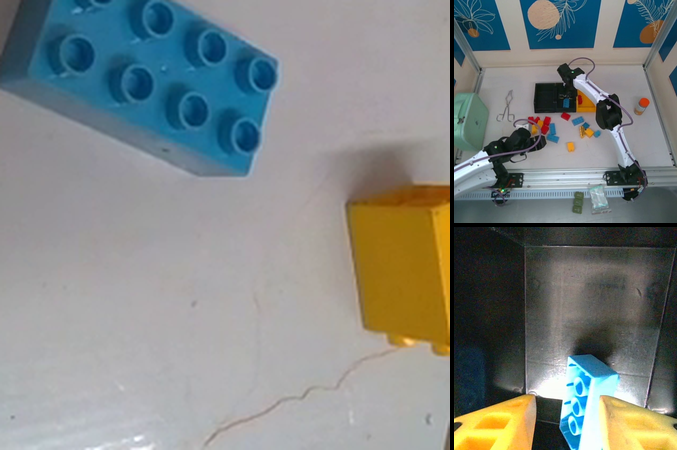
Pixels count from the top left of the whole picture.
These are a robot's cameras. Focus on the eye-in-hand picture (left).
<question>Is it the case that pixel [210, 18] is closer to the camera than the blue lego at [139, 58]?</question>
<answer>no</answer>
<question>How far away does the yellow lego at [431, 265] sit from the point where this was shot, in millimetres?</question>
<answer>237</answer>
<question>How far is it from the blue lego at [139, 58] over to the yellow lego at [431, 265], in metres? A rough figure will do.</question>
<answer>0.10</answer>
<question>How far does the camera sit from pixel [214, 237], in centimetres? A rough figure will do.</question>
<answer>23</answer>
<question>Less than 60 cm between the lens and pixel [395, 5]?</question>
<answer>yes</answer>
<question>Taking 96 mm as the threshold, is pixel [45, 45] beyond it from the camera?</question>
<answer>yes</answer>
